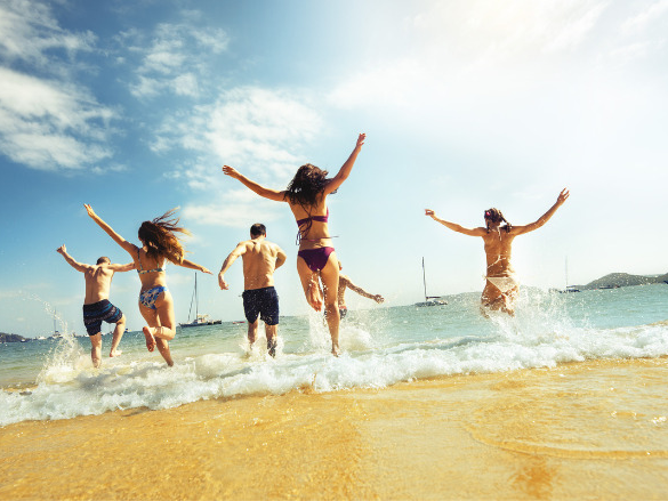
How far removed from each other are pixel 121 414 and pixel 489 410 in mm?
3022

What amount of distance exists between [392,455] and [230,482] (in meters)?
0.77

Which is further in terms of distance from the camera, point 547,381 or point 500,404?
point 547,381

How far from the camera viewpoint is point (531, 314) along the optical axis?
6.35 m

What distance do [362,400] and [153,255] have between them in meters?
3.90

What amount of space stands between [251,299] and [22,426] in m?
3.30

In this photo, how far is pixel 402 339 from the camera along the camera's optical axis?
410 inches

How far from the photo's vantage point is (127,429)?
2836mm

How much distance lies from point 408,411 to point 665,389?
70.2 inches

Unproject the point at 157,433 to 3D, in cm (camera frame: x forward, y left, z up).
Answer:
(264, 121, -125)

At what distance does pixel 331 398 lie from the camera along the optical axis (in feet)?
10.5

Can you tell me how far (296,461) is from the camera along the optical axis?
6.31ft

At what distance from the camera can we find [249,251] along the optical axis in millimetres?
6165

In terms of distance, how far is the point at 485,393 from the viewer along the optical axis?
2937mm

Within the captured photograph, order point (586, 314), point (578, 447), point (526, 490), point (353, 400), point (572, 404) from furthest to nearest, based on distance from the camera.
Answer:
point (586, 314) → point (353, 400) → point (572, 404) → point (578, 447) → point (526, 490)

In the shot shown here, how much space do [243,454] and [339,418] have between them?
73 cm

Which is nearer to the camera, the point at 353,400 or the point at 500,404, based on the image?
the point at 500,404

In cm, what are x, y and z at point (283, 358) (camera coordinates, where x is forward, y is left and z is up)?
(615, 80, -174)

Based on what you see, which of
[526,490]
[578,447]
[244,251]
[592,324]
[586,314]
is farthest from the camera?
[586,314]

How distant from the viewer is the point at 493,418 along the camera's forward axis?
2.28m

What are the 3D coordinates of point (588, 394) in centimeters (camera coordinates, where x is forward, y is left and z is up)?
(263, -174, -98)

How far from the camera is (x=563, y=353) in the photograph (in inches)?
168
